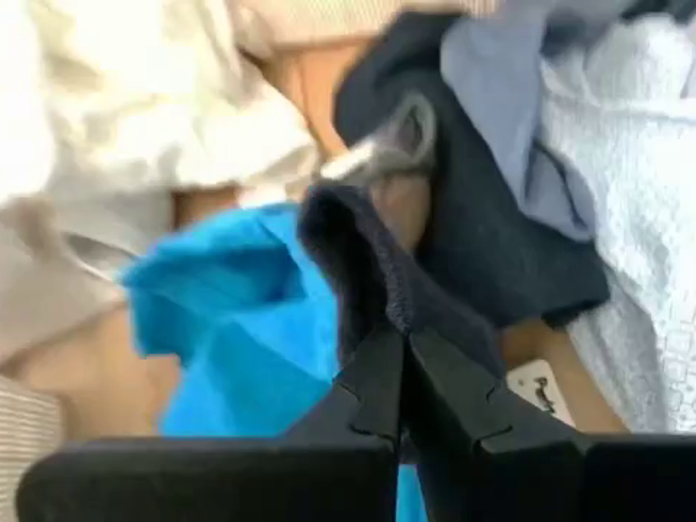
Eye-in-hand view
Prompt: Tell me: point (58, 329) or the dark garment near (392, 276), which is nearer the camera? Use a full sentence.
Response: In this photo, of point (58, 329) and the dark garment near (392, 276), the one closer to the camera is the dark garment near (392, 276).

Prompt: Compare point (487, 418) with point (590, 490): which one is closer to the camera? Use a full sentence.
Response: Of point (487, 418) and point (590, 490), the camera is closer to point (590, 490).

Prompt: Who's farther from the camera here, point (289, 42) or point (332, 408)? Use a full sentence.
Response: Measured from the camera, the farther of point (289, 42) and point (332, 408) is point (289, 42).

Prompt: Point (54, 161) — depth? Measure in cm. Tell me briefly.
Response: Looking through the camera, point (54, 161) is about 24.7 cm away.

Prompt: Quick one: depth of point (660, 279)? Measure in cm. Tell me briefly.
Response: Point (660, 279) appears at a camera distance of 18.0 cm.

